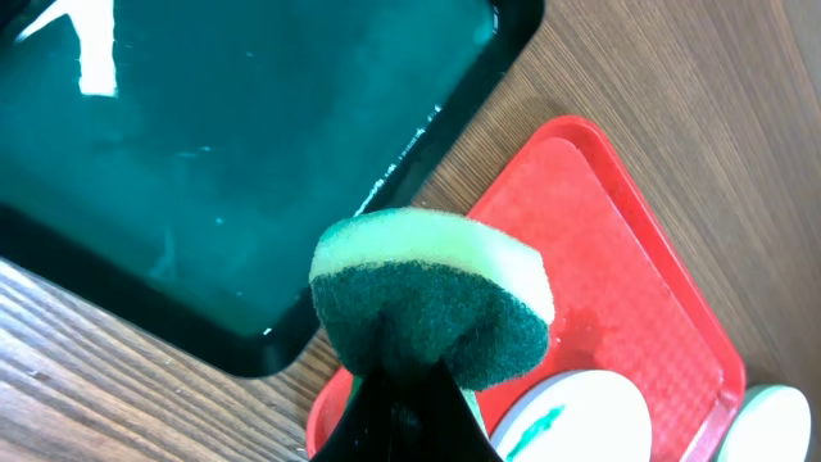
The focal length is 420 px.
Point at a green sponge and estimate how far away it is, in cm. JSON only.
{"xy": [431, 289], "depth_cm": 7.7}
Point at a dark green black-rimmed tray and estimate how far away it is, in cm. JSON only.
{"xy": [280, 122], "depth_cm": 22.3}
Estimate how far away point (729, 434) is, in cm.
44.2
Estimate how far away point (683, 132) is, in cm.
36.7
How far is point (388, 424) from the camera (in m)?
0.08
